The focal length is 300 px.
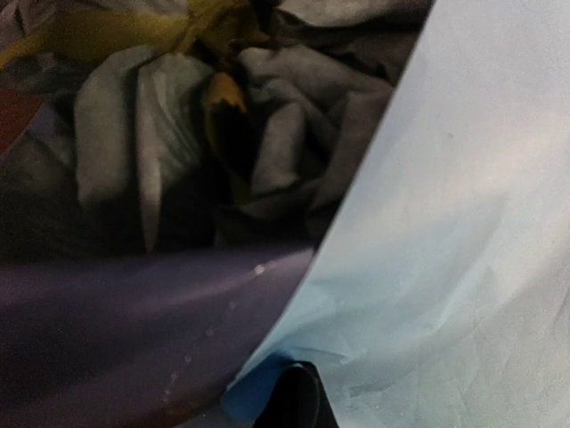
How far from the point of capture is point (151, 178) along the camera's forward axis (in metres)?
0.103

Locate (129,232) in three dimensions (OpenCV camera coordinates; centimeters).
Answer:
(-6.3, 0.4, 10.4)

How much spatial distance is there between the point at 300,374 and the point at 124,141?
0.107 metres

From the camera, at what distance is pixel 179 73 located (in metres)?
0.114

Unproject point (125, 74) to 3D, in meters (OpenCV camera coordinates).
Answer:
(-0.074, -0.066, 0.107)

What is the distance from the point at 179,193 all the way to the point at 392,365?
0.362 feet

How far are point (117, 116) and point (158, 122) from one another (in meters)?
0.019

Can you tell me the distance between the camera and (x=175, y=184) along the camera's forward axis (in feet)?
0.349

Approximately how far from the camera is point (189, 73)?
0.116 meters

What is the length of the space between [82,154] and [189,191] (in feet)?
0.159

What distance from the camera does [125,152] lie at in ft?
0.342

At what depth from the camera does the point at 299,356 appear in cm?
9.6

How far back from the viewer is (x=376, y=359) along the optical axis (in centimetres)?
10.9

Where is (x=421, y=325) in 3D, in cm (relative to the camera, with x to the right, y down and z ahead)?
(5.3, 4.2, 11.1)

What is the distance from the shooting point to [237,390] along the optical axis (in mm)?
86

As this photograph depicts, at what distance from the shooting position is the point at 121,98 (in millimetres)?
106
